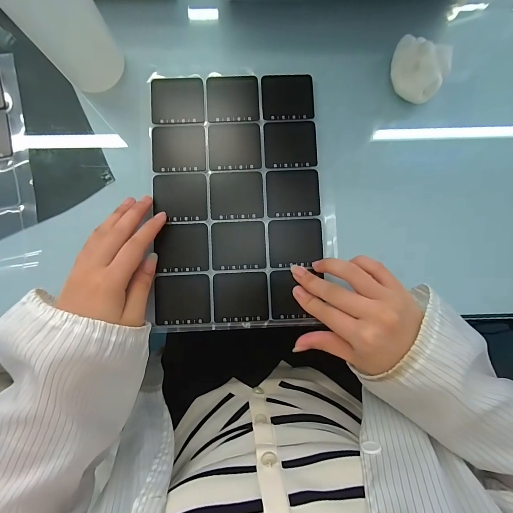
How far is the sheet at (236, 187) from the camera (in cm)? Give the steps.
Edges: (236, 76), (236, 326)
True size ~ 26.3 cm
Size in pixels = 326 - 76 = 250 px
Focal length ~ 300 px
Distance from the camera = focal length * true size / size in pixels = 300 * 26.3 / 250 = 31.6 cm
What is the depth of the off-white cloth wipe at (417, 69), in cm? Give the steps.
Edges: (428, 40), (409, 102)
True size ~ 6.6 cm
Size in pixels = sqrt((428 - 409)**2 + (102 - 40)**2) = 65 px
Distance from the camera = focal length * true size / size in pixels = 300 * 6.6 / 65 = 30.5 cm
